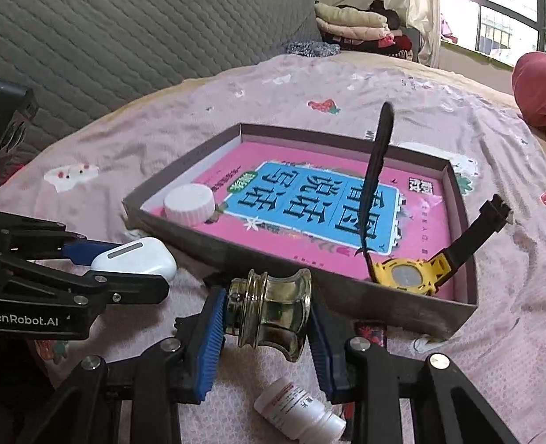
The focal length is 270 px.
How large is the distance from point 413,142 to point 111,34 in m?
0.803

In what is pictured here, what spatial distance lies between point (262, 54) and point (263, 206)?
1.144 meters

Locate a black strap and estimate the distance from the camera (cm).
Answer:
(464, 245), 14.8 cm

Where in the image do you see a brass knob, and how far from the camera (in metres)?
[269,312], 0.101 metres

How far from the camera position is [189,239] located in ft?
0.667

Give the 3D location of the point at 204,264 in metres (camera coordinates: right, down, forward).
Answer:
(-0.055, 0.035, 0.215)

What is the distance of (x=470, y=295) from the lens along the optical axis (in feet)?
0.460

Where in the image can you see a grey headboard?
[115, 34]

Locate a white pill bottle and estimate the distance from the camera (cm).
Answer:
[300,413], 11.1 cm

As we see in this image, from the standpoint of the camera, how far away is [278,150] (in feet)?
1.195

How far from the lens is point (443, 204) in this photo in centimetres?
25.5

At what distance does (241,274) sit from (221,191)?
0.393 ft

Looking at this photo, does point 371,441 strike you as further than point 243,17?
No

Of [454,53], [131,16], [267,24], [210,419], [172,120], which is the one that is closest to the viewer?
[210,419]

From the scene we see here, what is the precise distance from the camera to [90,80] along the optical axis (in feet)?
1.719

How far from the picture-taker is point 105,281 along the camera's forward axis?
0.382 feet

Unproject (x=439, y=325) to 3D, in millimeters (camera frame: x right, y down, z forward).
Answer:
(110, 68, 145)

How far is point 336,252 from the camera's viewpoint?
213 millimetres

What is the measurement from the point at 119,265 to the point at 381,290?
0.162m

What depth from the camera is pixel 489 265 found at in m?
0.191

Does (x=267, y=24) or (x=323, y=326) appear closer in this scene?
(x=323, y=326)
